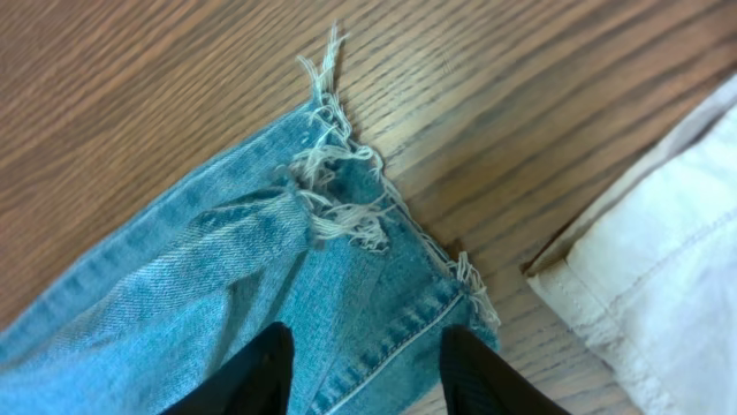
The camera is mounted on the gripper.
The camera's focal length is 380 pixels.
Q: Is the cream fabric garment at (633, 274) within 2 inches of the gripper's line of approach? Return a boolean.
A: false
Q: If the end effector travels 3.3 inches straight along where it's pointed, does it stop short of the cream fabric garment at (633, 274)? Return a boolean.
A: false
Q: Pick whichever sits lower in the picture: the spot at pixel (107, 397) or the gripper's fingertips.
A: the spot at pixel (107, 397)
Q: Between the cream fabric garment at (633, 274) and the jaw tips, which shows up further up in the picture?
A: the cream fabric garment at (633, 274)
